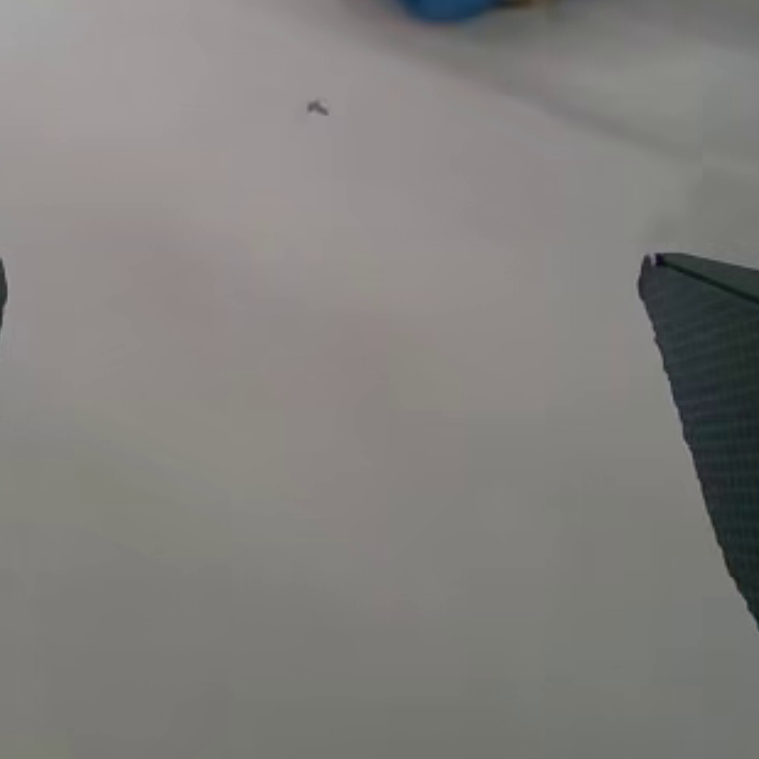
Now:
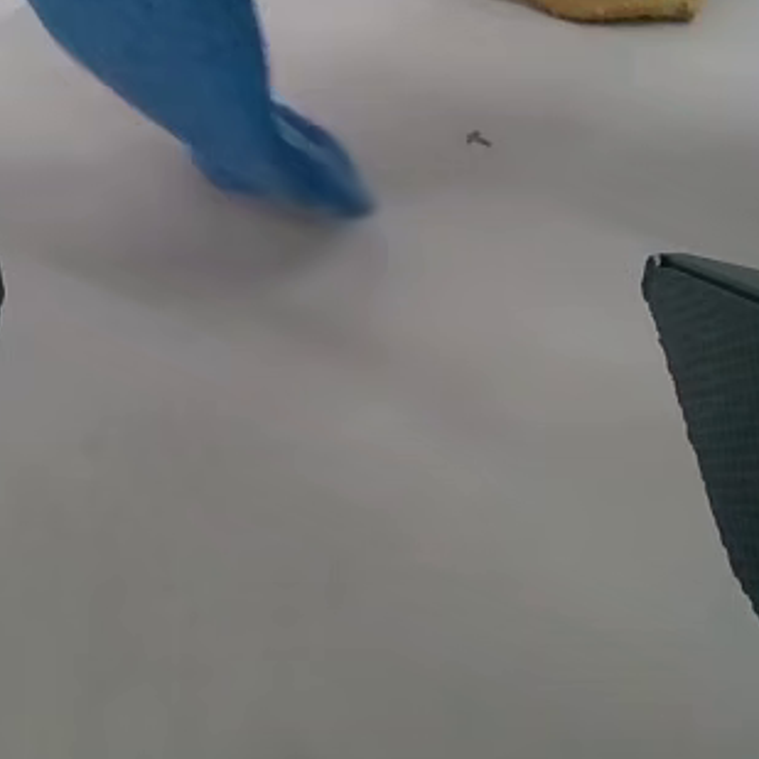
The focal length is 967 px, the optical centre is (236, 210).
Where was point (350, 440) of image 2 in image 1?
[178, 377]
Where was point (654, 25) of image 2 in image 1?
[495, 9]
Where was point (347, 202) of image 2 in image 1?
moved
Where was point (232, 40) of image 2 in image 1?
moved
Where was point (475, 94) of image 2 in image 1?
[325, 72]
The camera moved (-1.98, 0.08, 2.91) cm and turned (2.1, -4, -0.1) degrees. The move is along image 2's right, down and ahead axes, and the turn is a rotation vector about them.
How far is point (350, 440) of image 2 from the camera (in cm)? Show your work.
In image 1: (178, 377)
Lens distortion: small
Corrected for the turn = (178, 377) rotated by (-2.1, 4, 0.1) degrees = (245, 413)
Parallax in x = 245 - 350 = -105 px
Pixels from centre = 245 - 236 = 9 px
Depth = (focal length × move right - pixels from centre × move ahead) / parallax = (967 × (-1.98) - 9 × 2.91) / (-105) = (-1914.66 - 26.19) / (-105) = -1940.85 / (-105) = 18.5 cm
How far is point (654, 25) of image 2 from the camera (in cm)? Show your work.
In image 1: (495, 9)
Lens distortion: small
Corrected for the turn = (495, 9) rotated by (-2.1, 4, 0.1) degrees = (567, 42)
Parallax in x = 567 - 654 = -87 px
Pixels from centre = 567 - 236 = 331 px
Depth = (focal length × move right - pixels from centre × move ahead) / parallax = (967 × (-1.98) - 331 × 2.91) / (-87) = (-1914.66 - 963.21) / (-87) = -2877.87 / (-87) = 33.1 cm
